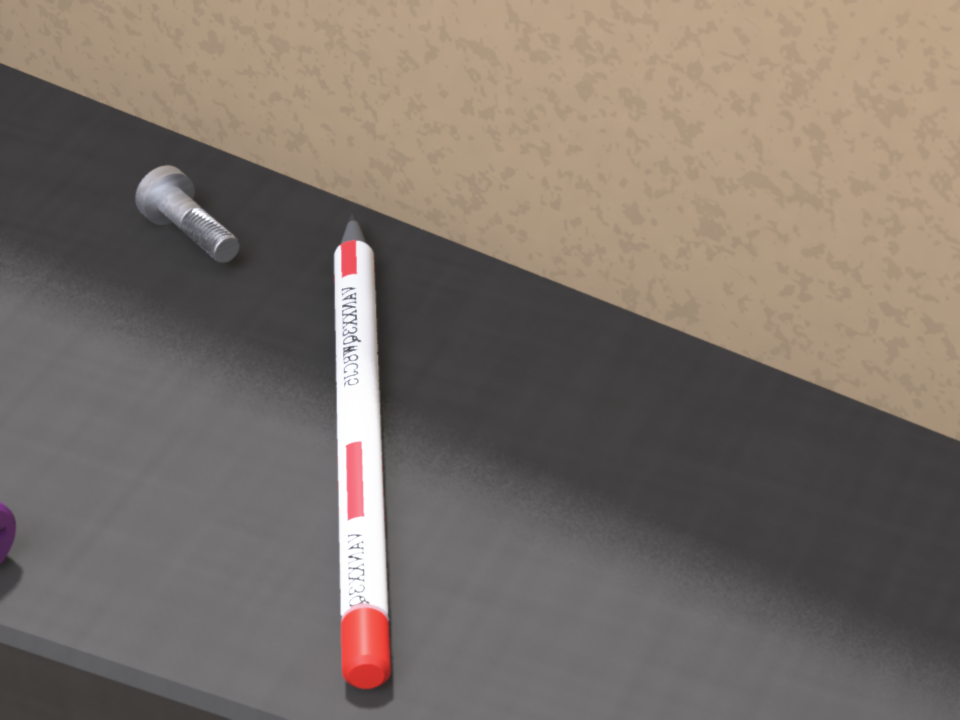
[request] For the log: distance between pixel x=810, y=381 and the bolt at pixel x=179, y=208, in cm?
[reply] 12.7 cm.
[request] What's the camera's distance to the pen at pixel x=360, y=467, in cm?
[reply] 42.0 cm.
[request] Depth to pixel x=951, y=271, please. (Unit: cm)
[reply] 41.6 cm.
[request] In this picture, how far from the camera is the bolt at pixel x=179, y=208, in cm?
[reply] 47.9 cm.
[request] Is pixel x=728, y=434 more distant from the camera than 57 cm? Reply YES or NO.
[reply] NO.
